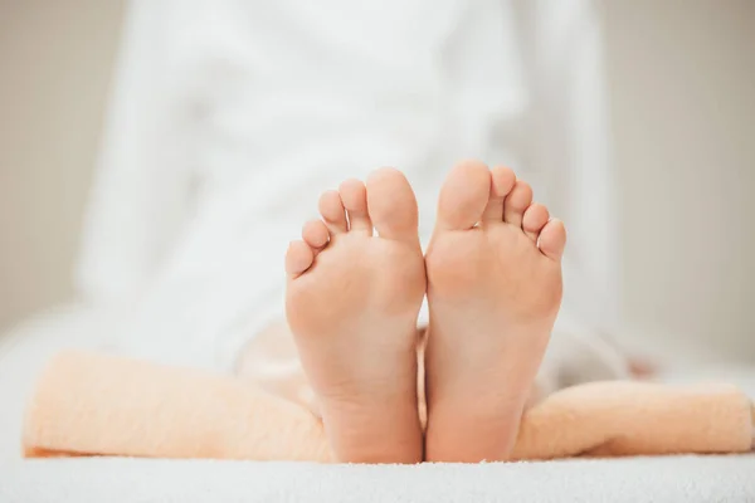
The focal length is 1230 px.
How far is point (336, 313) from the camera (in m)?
0.916
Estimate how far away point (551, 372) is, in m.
1.106
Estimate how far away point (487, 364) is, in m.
0.936
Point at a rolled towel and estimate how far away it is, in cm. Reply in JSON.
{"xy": [295, 433], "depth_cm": 97.5}
